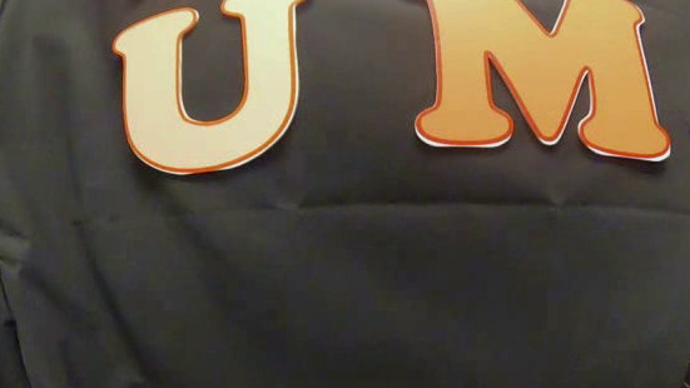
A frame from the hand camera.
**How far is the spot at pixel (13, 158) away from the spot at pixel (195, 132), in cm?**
35.6cm

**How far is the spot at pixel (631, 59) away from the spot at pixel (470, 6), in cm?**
23.4cm

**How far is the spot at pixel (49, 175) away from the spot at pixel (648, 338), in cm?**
99.4cm

